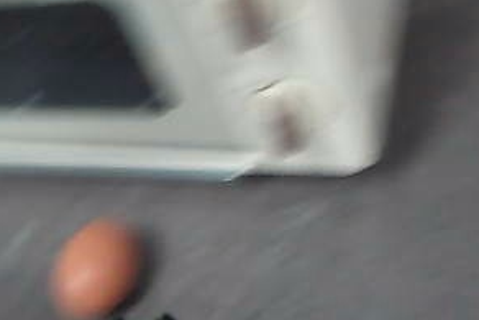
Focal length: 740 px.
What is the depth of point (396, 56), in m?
0.476
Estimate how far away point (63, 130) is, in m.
0.470
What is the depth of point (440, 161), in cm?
41.5
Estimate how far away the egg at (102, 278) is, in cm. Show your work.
Physical size ≈ 4.6 cm
Endpoints: (66, 242), (124, 300)
Size in pixels = √((124 - 66)² + (300 - 242)²) = 82 px
Depth = focal length · physical size / size in pixels = 740 · 4.6 / 82 = 41.5 cm
